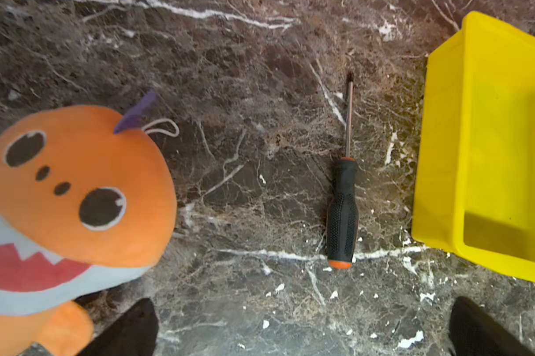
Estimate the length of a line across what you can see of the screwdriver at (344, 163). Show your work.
Physical size ≈ 20.0 cm
Endpoints: (339, 268), (350, 72)
Apparent size = √((350 − 339)² + (268 − 72)²) = 196 px
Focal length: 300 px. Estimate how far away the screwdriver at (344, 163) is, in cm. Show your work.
Depth = focal length × physical size / apparent size = 300 × 20.0 / 196 = 30.6 cm
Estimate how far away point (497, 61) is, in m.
0.363
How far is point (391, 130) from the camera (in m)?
0.347
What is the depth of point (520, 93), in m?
0.408
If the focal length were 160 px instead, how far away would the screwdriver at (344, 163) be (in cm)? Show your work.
Depth = focal length × physical size / apparent size = 160 × 20.0 / 196 = 16.3 cm
